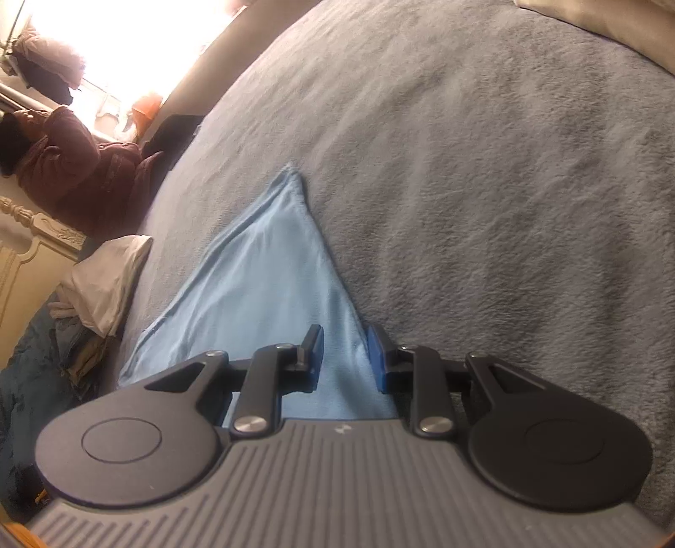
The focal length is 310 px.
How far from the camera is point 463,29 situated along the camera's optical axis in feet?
0.647

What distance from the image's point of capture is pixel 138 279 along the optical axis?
0.580 metres

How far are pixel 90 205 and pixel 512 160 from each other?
1133mm

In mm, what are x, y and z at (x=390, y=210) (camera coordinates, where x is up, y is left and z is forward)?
(31, -25, 172)

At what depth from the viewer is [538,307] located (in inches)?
4.01

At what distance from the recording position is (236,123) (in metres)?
0.518

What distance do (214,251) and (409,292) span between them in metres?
0.226

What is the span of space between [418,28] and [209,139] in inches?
21.67

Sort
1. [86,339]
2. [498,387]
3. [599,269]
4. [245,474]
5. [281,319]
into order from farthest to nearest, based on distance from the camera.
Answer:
[86,339] > [281,319] > [599,269] > [498,387] > [245,474]

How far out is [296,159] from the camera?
27.5 cm

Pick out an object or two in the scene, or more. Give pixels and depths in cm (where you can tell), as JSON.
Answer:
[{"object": "white folded garment", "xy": [105, 278], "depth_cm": 56.1}, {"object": "dark red jacket", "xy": [71, 168]}]

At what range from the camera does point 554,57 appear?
12.9 centimetres

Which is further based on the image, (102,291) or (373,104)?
(102,291)

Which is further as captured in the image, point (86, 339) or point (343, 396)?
point (86, 339)

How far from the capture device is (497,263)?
0.120m

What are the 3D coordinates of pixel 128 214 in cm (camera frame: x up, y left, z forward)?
(17.7, 73.4, 87.4)

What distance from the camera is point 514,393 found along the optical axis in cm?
6.9

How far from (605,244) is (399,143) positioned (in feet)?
0.456
